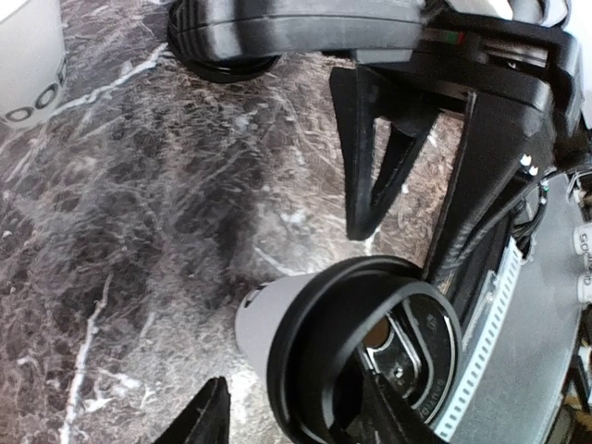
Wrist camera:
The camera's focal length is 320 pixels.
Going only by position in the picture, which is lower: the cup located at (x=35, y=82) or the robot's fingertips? The robot's fingertips.
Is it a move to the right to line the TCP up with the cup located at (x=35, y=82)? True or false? False
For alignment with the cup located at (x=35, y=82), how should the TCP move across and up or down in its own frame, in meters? Left by 0.14 meters, then up by 0.11 meters.
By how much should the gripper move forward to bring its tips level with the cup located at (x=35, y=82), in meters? Approx. 0.08 meters.
